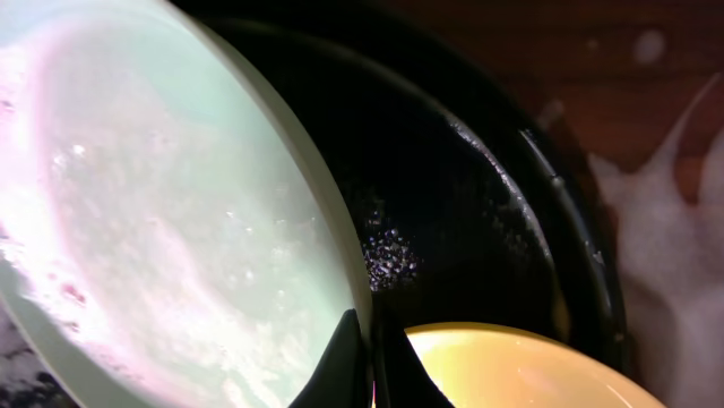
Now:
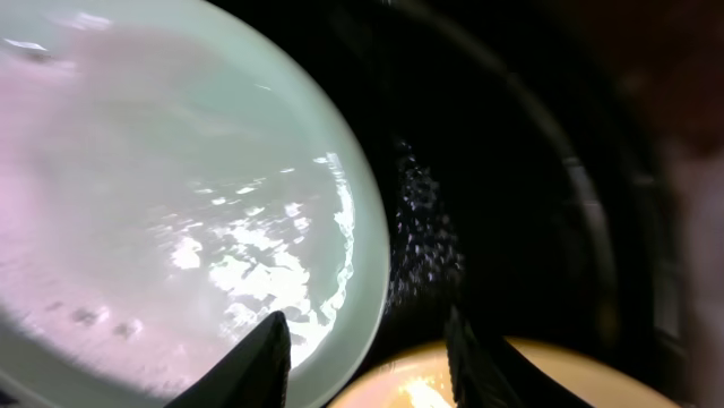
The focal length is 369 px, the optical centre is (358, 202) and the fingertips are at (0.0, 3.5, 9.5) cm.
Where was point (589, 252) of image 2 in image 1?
[531, 252]
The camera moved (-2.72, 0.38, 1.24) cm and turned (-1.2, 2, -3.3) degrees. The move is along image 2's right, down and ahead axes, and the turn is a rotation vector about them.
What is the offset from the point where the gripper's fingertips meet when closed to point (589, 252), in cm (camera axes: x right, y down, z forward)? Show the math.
Match in image 1: (531, 252)
Lens distortion: small
With the camera's turn undone = (531, 252) rotated by (1.2, -2, 3.3) degrees = (512, 253)
Parallax in x = 512 - 589 = -77 px
Pixels from centre = 512 - 358 = 154 px
Depth = (focal length * move right - pixels from centre * move ahead) / parallax = (369 * (-2.72) - 154 * 1.24) / (-77) = (-1003.68 - 190.96) / (-77) = -1194.64 / (-77) = 15.5 cm
Right of the camera = (x - centre x) * depth / focal length = (589 - 358) * 15.5 / 369 = 9.7 cm
Down from the camera = (y - centre y) * depth / focal length = (252 - 202) * 15.5 / 369 = 2.1 cm
From the fingertips = (right, down, depth) - fingertips = (9.7, 2.1, 15.5) - (0.0, 3.5, 9.5) = (9.7, -1.4, 6.0) cm
Between the fingers? no
